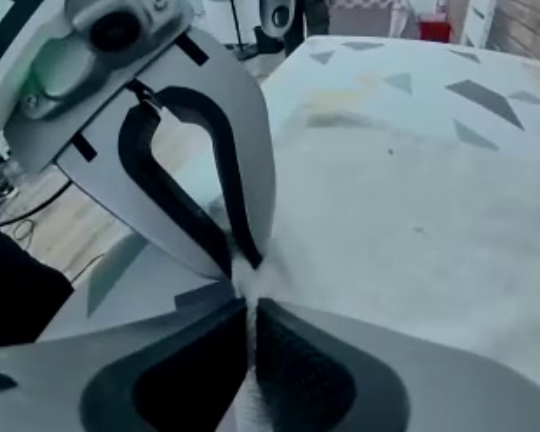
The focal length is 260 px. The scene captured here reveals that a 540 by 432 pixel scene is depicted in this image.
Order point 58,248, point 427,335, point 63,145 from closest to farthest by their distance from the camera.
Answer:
point 63,145, point 427,335, point 58,248

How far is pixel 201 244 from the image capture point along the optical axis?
11.9cm

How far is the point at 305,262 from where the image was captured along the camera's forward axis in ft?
0.53

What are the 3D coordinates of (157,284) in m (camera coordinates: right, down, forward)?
(-0.071, 0.046, 0.161)

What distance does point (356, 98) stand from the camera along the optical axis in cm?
28.5

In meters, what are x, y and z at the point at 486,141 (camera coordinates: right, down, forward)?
(0.210, -0.064, 0.209)

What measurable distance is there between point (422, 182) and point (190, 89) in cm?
17.8

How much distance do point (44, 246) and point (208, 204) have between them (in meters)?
1.53

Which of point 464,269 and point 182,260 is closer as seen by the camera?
point 182,260

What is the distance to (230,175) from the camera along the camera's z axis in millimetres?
118

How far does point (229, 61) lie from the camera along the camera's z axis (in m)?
0.10

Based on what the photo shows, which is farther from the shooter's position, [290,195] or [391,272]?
[290,195]

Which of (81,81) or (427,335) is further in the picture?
(427,335)

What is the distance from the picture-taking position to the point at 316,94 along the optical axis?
303mm

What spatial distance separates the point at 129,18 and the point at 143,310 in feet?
0.51

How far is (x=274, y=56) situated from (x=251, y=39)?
1.551ft

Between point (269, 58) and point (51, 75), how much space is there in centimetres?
279.0

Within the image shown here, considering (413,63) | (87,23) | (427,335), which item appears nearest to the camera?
(87,23)

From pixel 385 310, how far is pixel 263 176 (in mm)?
105

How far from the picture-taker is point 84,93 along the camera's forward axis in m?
0.09

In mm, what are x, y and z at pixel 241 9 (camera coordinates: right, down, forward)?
(-300, -2264, 2357)

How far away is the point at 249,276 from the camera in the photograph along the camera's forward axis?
128 mm

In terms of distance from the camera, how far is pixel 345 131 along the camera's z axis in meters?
0.24
